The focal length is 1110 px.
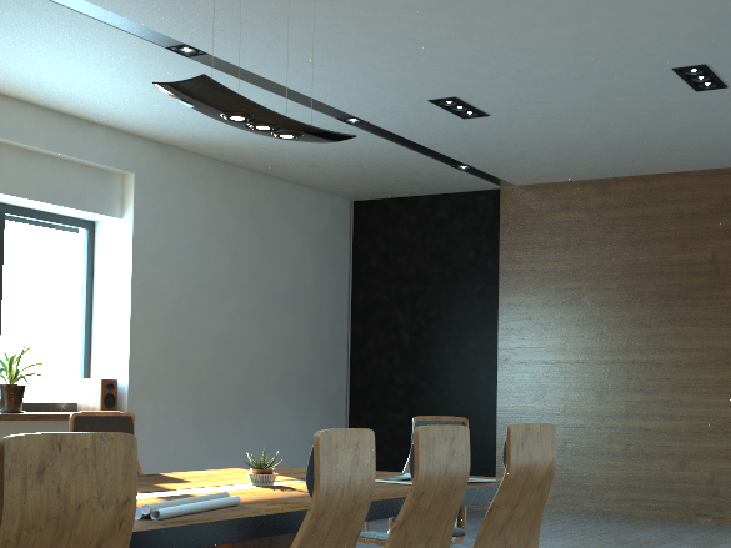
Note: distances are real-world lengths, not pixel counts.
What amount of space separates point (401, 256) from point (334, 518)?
33.7 feet

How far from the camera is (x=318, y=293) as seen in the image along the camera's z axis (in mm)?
13353

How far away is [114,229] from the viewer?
11.0 m

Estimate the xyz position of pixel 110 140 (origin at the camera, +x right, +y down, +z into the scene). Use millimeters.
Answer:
(-2356, -1231, 10674)

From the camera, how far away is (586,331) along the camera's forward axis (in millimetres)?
12037

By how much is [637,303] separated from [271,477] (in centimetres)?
731

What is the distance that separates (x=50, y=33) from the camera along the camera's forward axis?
8.00 meters

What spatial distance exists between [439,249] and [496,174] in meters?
1.51

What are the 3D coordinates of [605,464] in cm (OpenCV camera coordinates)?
(260, 207, 1174)

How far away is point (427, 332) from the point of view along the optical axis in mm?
13241

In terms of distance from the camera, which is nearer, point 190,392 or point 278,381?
point 190,392

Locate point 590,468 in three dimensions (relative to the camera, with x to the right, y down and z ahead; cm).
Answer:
(245, 213, 1183)

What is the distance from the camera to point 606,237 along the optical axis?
474 inches

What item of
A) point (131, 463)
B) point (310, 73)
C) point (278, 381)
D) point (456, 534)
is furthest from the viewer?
point (278, 381)

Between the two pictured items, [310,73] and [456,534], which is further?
[310,73]

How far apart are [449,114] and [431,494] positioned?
6.08 meters

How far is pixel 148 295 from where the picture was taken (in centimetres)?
1097

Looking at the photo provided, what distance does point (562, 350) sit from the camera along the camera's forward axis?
39.9 ft

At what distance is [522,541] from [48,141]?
21.7 feet

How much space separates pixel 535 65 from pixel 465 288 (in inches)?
200

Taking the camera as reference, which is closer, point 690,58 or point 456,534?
point 456,534

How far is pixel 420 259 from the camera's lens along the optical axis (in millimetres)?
13412

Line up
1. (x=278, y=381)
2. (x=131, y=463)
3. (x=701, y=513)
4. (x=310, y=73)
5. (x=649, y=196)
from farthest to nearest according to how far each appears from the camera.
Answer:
1. (x=278, y=381)
2. (x=649, y=196)
3. (x=701, y=513)
4. (x=310, y=73)
5. (x=131, y=463)
